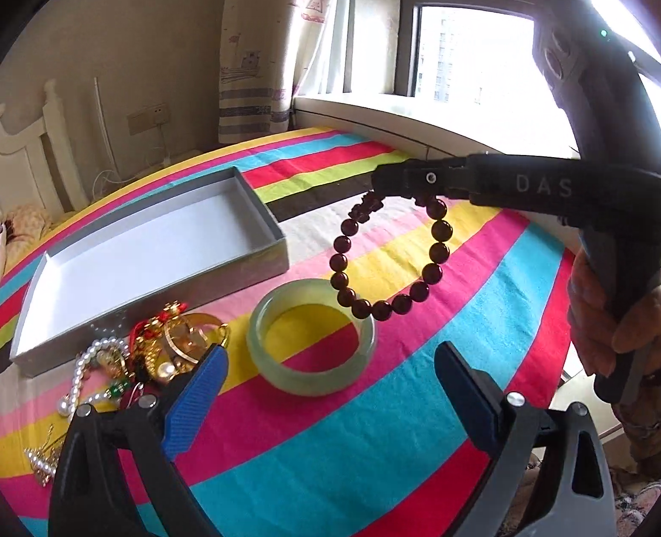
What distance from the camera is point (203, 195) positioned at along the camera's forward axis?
11.01 inches

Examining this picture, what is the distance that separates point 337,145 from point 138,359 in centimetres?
43.8

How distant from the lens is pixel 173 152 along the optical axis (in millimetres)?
861

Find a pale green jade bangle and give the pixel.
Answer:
(311, 339)

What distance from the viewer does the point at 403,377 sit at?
14.4 cm

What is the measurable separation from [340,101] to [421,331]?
1.789 feet

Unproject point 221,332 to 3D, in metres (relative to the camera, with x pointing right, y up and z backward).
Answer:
(-0.067, -0.039, -0.149)

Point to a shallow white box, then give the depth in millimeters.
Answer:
(149, 258), 211 millimeters

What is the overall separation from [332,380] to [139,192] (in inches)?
16.00

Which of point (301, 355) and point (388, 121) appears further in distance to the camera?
point (388, 121)

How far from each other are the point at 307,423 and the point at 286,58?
65.7 cm

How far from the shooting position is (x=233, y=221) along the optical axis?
0.249 meters

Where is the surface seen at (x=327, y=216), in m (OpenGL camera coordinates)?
(-0.003, 0.052, -0.262)

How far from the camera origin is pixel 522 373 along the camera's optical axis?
13.8 cm

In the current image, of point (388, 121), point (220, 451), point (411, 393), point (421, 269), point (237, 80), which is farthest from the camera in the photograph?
point (237, 80)

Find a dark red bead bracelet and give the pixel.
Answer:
(390,258)

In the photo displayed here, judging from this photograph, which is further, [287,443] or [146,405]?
[287,443]

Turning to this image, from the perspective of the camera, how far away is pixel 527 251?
0.773 feet

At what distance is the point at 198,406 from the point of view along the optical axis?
7.8 centimetres

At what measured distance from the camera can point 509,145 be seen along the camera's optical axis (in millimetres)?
326
